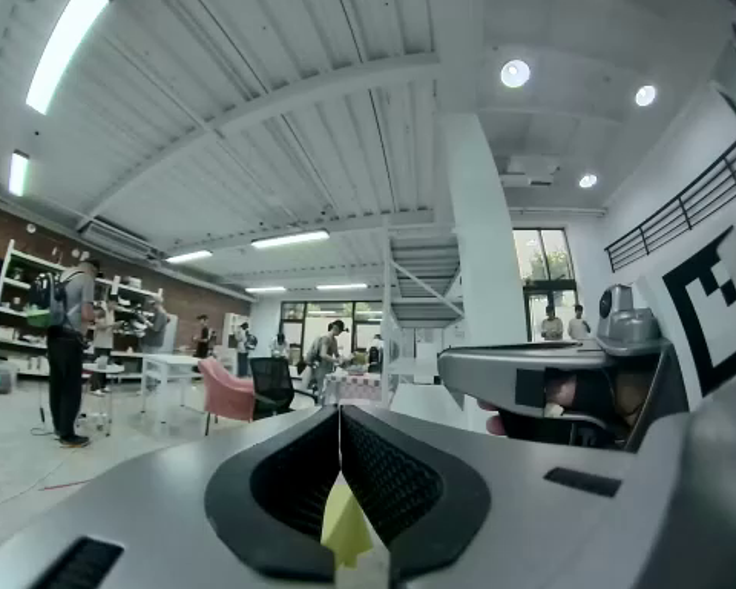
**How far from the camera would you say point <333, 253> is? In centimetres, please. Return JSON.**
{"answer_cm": 440.7}

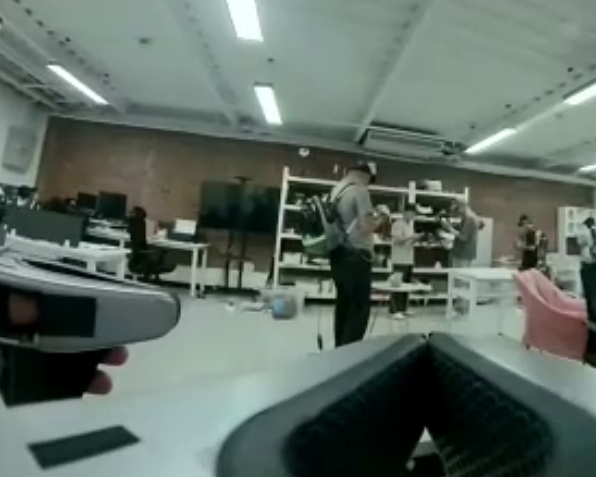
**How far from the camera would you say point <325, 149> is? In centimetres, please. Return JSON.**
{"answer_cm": 532.4}

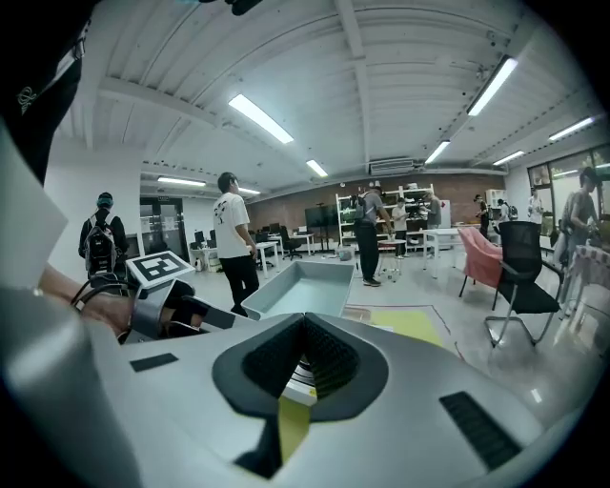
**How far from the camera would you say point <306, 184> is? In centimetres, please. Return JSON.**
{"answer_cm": 531.9}

